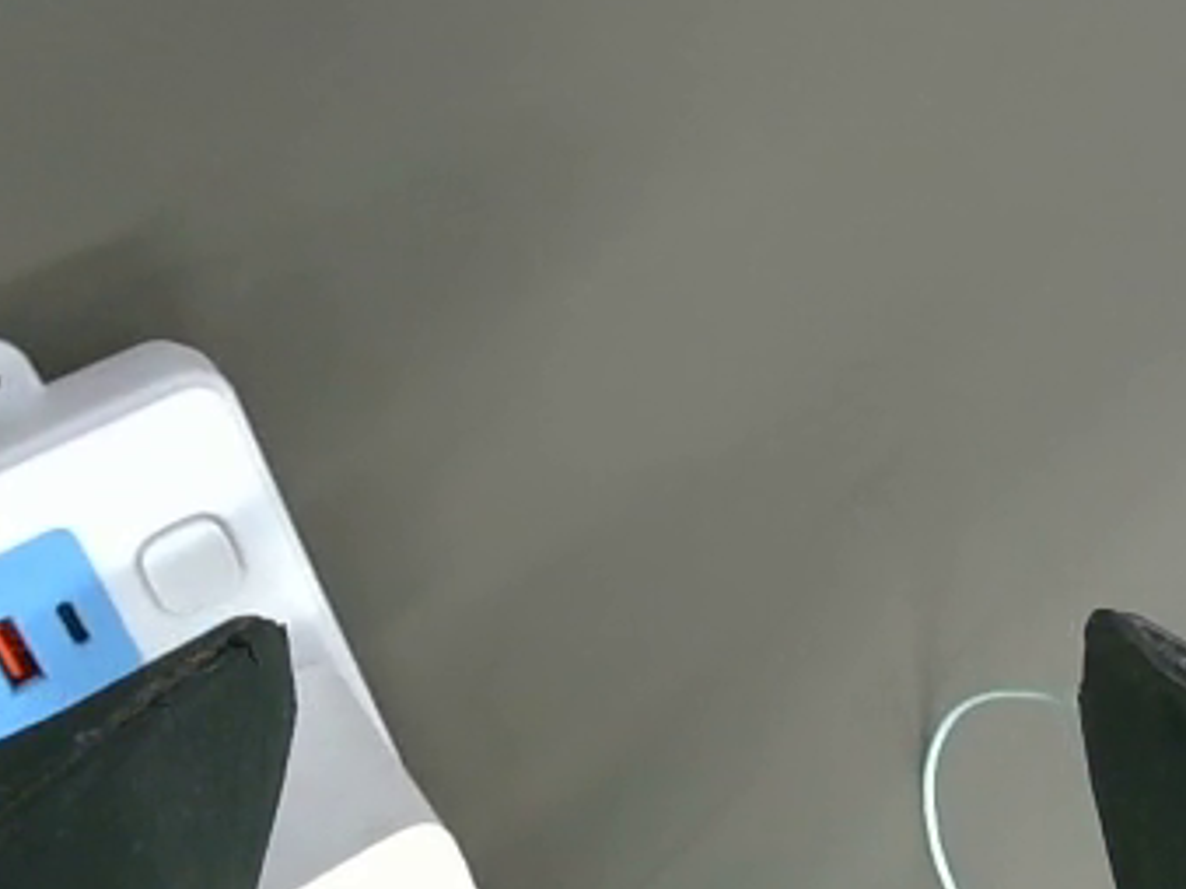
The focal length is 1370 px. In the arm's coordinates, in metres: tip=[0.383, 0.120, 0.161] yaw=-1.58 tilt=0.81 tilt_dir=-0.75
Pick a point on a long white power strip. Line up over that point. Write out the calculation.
Long white power strip: at (36, 537)
Spot straight below the gripper: (260, 388)
Error right in the image ≈ -0.047 m
Error up in the image ≈ -0.011 m
Image right, in the arm's axes = (cos(yaw), sin(yaw)) = (cos(-1.58), sin(-1.58)) = (-0.009, -1.000)
Image up, in the arm's axes = (-sin(yaw), cos(yaw)) = (1.000, -0.009)
Move = error right × image right + error up × image up = -0.047 × (-0.009, -1.000) + (-0.011) × (1.000, -0.009) = (-0.011, 0.047) m
New position = tip + move = (0.383, 0.120) + (-0.011, 0.047) = (0.372, 0.167) m
Length of the move = √((-0.011)² + 0.047²) = 0.048 m
Already lined up (within 0.02 m)? 0.048 ≥ 0.02, so no
